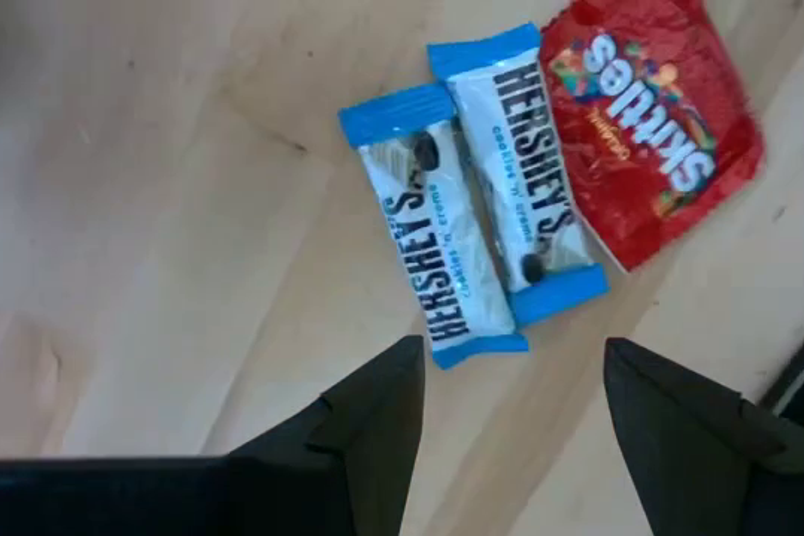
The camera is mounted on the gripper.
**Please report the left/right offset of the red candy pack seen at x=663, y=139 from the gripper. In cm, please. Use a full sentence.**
Taken left-right from the claw, the red candy pack seen at x=663, y=139 is located 5.1 cm right.

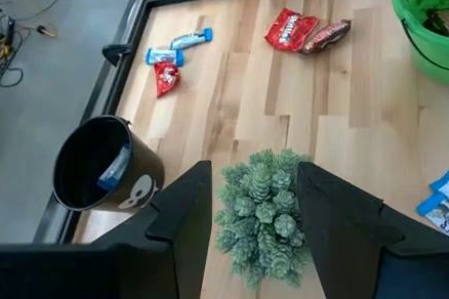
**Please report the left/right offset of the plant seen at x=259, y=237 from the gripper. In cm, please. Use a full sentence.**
Taken left-right from the claw, the plant seen at x=259, y=237 is located 2.4 cm right.

